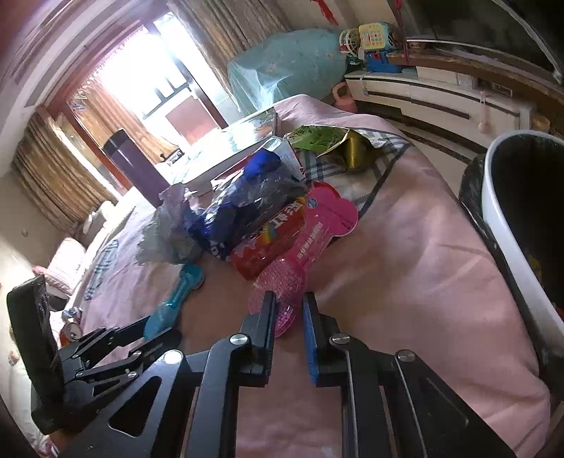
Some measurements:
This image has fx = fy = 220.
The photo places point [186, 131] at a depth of 2.965 metres.
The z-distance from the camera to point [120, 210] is 1.471 metres.
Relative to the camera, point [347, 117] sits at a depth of 0.277 metres.
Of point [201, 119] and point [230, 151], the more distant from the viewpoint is point [201, 119].
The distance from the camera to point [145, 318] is 0.182 metres.
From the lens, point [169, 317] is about 0.171 metres away.
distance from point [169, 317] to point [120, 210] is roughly 1.901 metres
